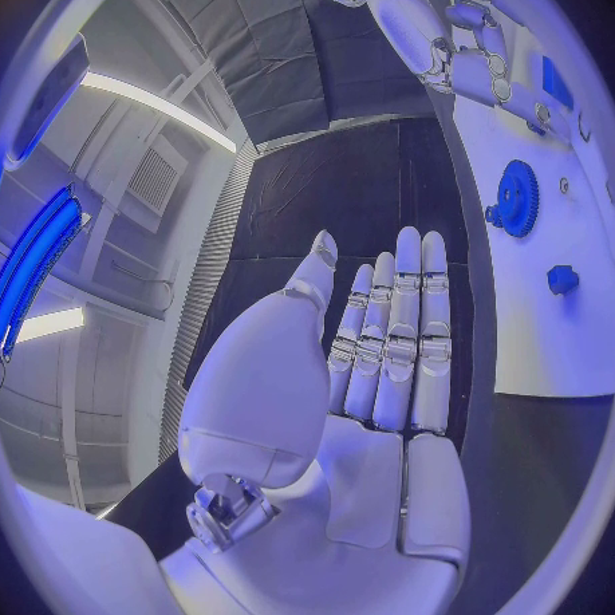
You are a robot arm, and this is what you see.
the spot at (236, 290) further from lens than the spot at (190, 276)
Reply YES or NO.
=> NO
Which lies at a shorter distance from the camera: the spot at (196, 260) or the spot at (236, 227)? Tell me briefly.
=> Pretty sure it's the spot at (236, 227).
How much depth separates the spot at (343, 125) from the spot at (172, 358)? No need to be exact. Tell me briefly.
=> Estimated 36 centimeters.
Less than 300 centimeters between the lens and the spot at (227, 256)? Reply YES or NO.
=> YES
